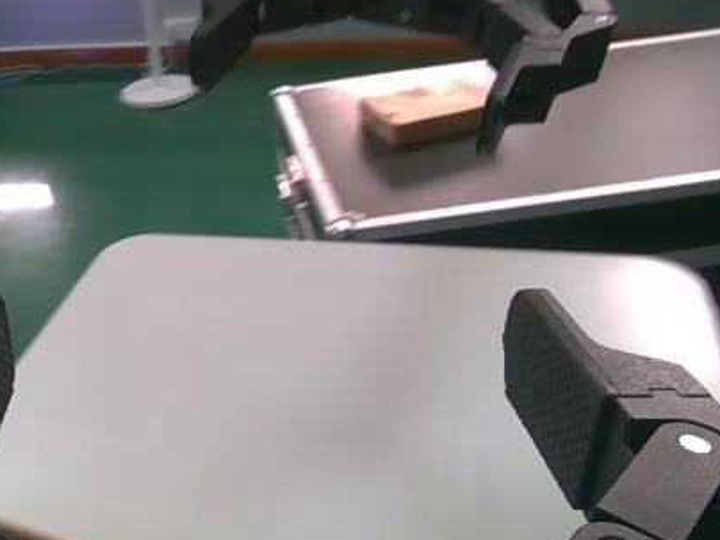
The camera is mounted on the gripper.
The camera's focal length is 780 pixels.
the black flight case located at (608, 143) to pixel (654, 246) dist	22.2 cm
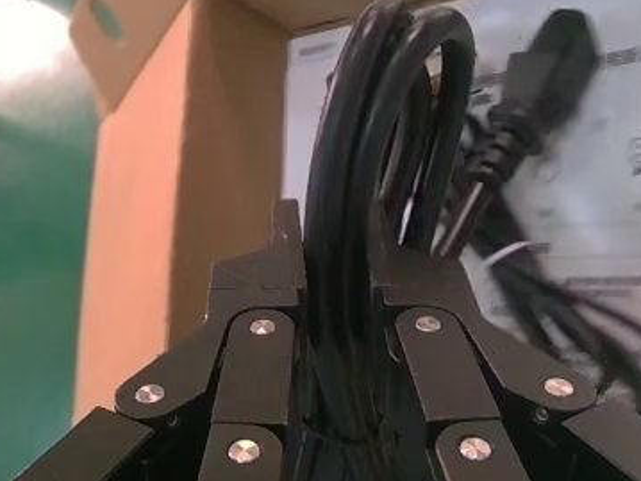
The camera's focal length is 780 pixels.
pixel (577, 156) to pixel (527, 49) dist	3.8 cm
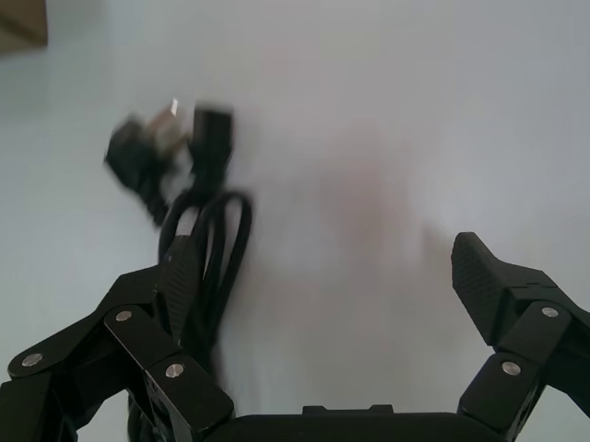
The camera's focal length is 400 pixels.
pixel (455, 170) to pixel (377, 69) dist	11.5 cm
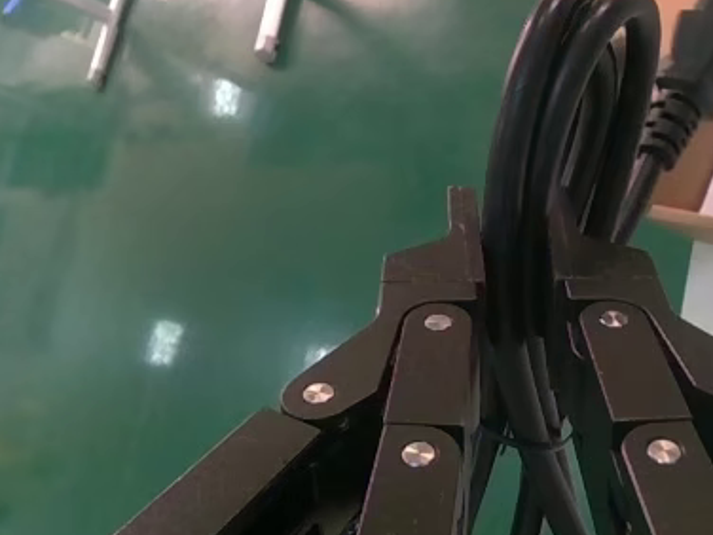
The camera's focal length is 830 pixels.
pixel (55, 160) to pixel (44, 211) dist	17.2 cm
